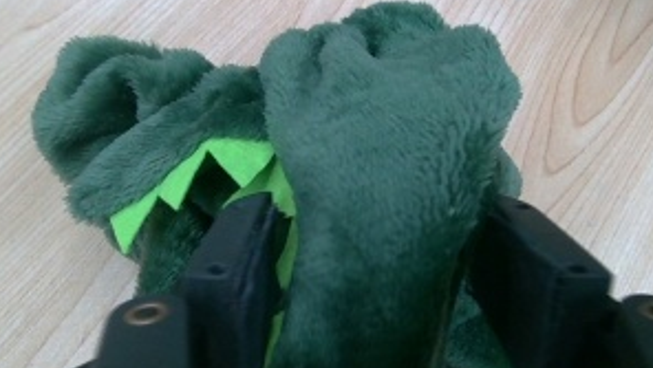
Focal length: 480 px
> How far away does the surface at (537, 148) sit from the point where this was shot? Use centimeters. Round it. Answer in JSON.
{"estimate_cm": 20}
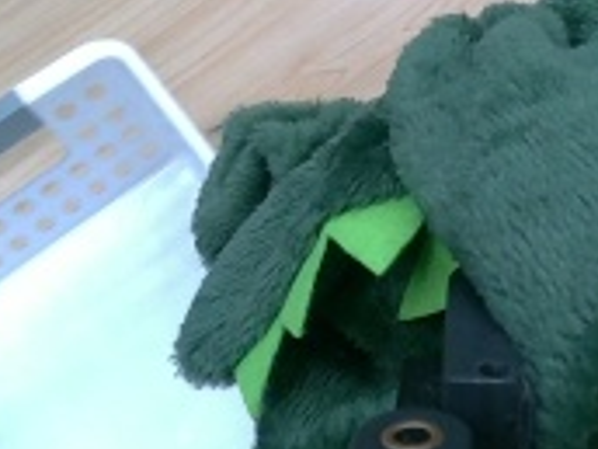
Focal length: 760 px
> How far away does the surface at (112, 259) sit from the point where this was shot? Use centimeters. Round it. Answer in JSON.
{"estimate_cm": 38}
